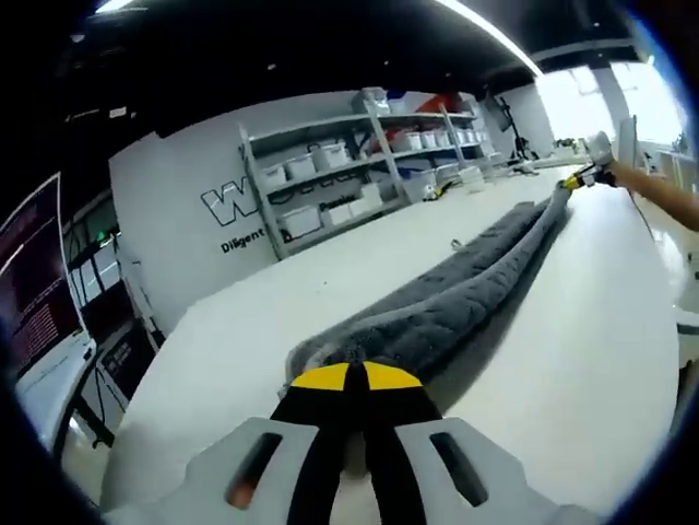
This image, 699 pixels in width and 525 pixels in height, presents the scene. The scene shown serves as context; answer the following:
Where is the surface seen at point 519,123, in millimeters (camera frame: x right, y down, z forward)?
(4286, -3586, 4023)

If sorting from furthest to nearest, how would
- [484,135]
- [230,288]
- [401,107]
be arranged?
[484,135]
[401,107]
[230,288]

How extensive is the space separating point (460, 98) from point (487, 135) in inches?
39.48

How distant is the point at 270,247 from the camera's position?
101.21 inches

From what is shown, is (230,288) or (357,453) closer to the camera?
(357,453)

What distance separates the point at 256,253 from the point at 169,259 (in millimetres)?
1051

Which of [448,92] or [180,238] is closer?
[180,238]

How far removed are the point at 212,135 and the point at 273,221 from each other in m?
1.500

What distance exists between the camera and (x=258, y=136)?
1.848 m

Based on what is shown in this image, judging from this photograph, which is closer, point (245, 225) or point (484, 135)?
point (245, 225)

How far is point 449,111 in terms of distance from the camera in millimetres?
3995

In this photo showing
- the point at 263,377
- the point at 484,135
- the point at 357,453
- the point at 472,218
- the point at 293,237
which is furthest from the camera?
the point at 484,135

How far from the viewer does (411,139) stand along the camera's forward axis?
2782 mm

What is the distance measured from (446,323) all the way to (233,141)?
2.974 m

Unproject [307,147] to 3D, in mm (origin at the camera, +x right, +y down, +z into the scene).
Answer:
(-598, -1478, 2698)

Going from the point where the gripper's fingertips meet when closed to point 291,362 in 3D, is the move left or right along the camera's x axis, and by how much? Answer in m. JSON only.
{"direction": "left", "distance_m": 0.068}

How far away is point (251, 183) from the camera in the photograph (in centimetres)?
238.1

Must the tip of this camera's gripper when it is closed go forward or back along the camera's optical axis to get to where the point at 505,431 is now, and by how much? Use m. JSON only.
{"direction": "back", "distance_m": 0.033}

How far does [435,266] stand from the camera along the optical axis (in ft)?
1.189

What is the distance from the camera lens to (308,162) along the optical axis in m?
2.243

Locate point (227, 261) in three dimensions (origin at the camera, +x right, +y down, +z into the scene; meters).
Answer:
(-1.420, 0.001, 2.342)

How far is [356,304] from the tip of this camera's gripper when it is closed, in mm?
228

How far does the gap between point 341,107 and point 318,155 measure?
52.23 inches

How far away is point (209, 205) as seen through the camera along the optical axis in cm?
218.7

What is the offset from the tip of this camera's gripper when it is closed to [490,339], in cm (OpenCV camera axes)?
(12.5, 1.9, 4.8)

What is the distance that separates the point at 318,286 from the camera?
19.75 inches

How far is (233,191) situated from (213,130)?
2.872 feet
